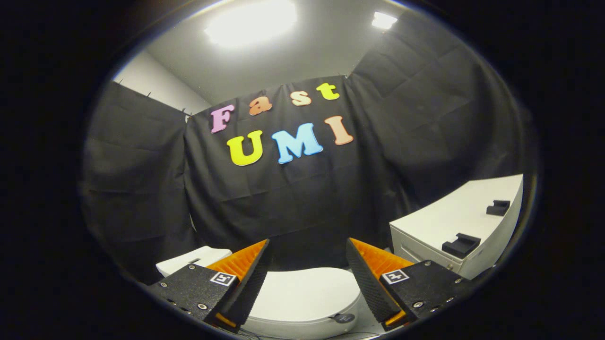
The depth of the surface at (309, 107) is 1236 mm.
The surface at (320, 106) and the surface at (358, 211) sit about 1067 mm from each other.
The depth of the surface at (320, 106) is 1239 mm.
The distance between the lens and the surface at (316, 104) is 1242 mm.
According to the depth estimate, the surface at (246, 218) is 1084 mm from the camera.
